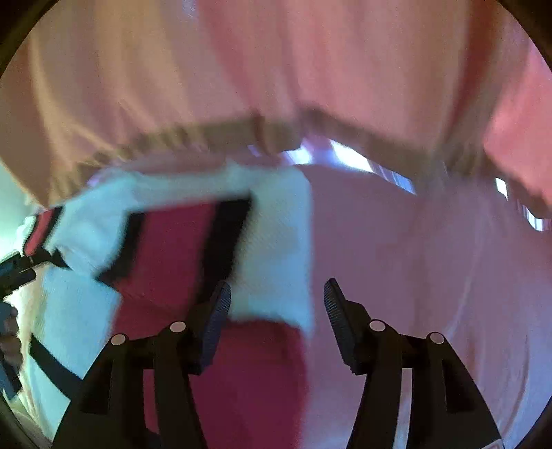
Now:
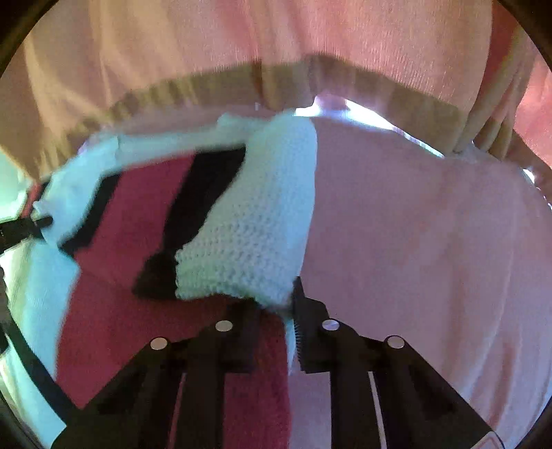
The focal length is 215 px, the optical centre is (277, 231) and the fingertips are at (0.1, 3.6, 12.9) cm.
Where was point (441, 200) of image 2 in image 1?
[412, 226]
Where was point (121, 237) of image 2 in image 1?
[158, 270]
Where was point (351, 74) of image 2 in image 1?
[336, 124]
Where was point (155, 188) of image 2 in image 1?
[182, 228]
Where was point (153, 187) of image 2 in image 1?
[179, 227]
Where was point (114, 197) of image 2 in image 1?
[143, 235]
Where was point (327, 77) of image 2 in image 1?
[317, 126]
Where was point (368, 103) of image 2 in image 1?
[349, 144]
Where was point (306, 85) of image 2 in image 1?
[298, 132]
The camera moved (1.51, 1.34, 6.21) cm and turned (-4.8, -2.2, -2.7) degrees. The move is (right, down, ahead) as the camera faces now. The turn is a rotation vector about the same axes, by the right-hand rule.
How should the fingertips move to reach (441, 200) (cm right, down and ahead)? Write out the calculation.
Match in image 1: (412, 226)
Lens distortion: too large to triangulate
Depth by eye ≈ 15.7 cm
Right of the camera ≈ 15.4 cm
Down from the camera ≈ -2.8 cm
Offset = (right, down, depth) - fingertips = (15.4, -2.8, 15.7) - (0.1, 3.6, 12.9) = (15.3, -6.4, 2.8) cm
Between the fingers? no
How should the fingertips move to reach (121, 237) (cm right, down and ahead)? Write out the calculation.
Match in image 1: (158, 270)
Lens distortion: too large to triangulate
Depth by eye ≈ 14.8 cm
Right of the camera ≈ -13.3 cm
Down from the camera ≈ 0.5 cm
Offset = (right, down, depth) - fingertips = (-13.3, 0.5, 14.8) - (0.1, 3.6, 12.9) = (-13.4, -3.1, 1.9) cm
Between the fingers? no
